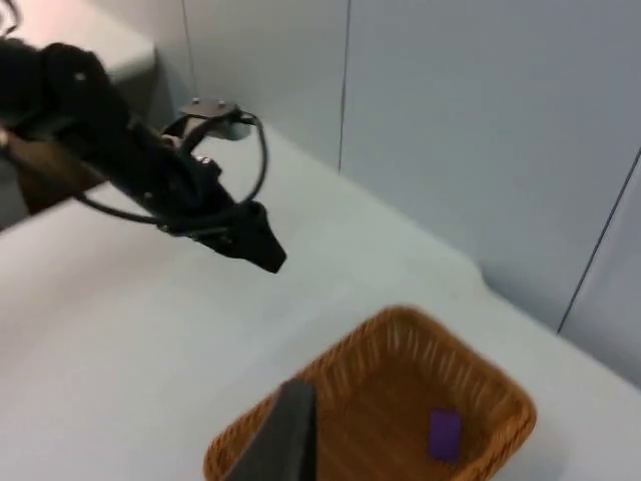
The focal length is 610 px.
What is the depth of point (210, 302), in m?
0.806
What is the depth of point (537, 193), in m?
0.721
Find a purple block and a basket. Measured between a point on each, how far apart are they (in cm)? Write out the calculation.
Purple block: at (444, 440), depth ≈ 63.0 cm
Basket: at (399, 368), depth ≈ 72.5 cm
Difference in the image plane ≈ 6.5 cm
Depth difference = 72.5 - 63.0 = 9.5 cm
Distance = √(difference in the image plane² + depth difference²) = √(6.5² + 9.5²) = 11.5 cm
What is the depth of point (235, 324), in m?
0.778
